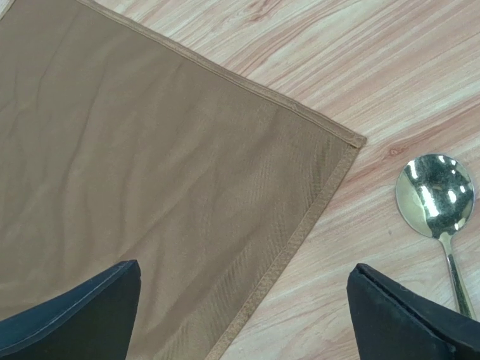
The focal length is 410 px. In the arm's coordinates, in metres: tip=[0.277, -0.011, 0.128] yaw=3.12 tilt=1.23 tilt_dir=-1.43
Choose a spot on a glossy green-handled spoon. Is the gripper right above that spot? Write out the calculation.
Glossy green-handled spoon: at (435, 190)
Going straight down, the gripper lands at: (320, 307)
Offset right in the image ≈ 0.073 m
Offset up in the image ≈ 0.062 m
Image right, in the arm's axes = (cos(yaw), sin(yaw)) = (cos(3.12), sin(3.12)) = (-1.000, 0.022)
Image up, in the arm's axes = (-sin(yaw), cos(yaw)) = (-0.022, -1.000)
Move = offset right × image right + offset up × image up = 0.073 × (-1.000, 0.022) + 0.062 × (-0.022, -1.000) = (-0.074, -0.060) m
Goal = tip + move = (0.277, -0.011) + (-0.074, -0.060) = (0.203, -0.071) m
Distance to move = √((-0.074)² + (-0.060)²) = 0.095 m
Lined up (within 0.02 m)? 0.095 ≥ 0.02, so no
